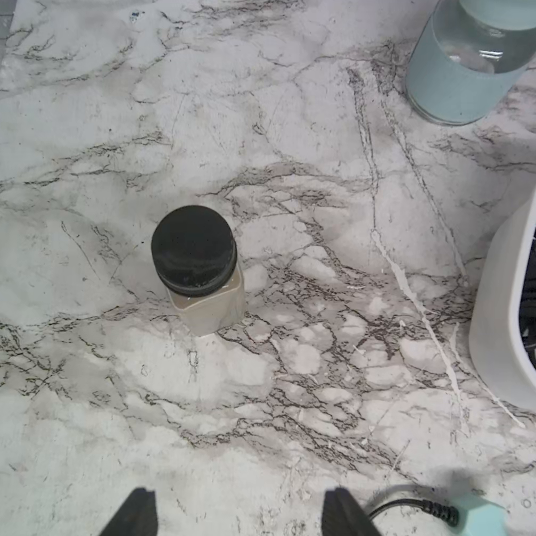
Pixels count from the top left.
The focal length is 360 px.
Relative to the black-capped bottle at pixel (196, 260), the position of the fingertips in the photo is lower.
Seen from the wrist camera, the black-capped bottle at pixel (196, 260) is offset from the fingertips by 2 cm to the left.
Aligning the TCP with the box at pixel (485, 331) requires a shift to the right.
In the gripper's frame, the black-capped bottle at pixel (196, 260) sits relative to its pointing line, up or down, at 3 cm up.
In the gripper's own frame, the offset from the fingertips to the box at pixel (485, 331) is 16 cm to the right, 3 cm down and 13 cm forward.
